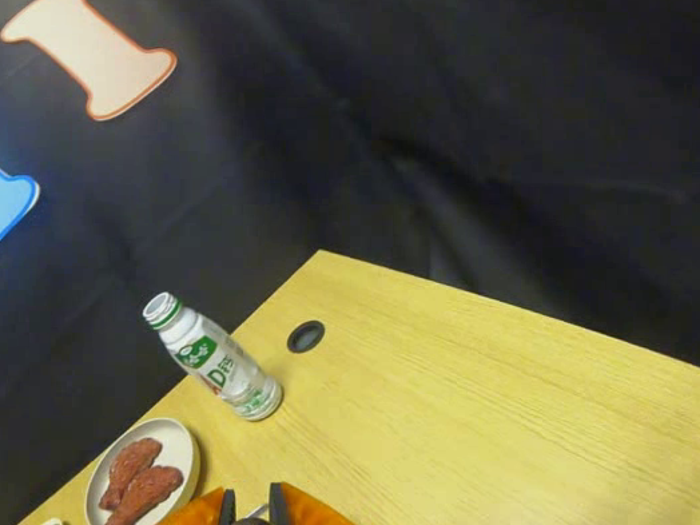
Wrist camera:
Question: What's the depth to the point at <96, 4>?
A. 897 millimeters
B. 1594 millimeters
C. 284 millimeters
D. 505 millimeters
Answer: D. 505 millimeters

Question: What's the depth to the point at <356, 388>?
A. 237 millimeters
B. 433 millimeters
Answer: B. 433 millimeters

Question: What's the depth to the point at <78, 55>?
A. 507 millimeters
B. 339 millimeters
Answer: A. 507 millimeters

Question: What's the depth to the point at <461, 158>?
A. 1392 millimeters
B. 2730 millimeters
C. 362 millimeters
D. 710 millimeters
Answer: D. 710 millimeters

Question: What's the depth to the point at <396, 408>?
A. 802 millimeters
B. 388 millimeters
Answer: B. 388 millimeters

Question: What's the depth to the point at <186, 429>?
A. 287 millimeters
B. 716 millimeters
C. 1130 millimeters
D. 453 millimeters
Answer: D. 453 millimeters

